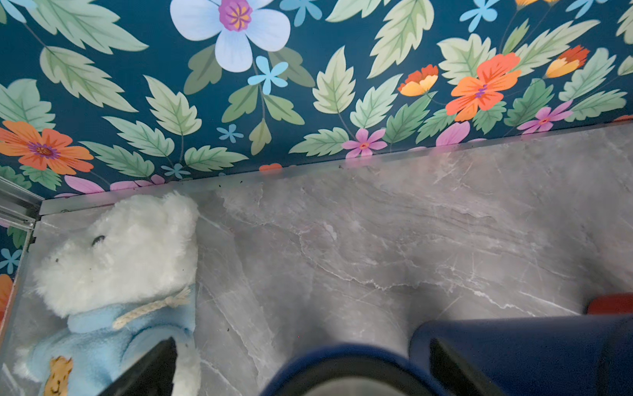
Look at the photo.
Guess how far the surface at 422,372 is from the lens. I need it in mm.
~81mm.

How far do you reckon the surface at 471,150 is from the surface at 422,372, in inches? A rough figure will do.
~14in.

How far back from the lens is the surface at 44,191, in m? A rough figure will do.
~0.33m.

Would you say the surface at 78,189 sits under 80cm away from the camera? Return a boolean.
True

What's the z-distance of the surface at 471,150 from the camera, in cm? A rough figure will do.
~36cm.

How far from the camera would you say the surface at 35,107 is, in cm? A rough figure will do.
~23cm.

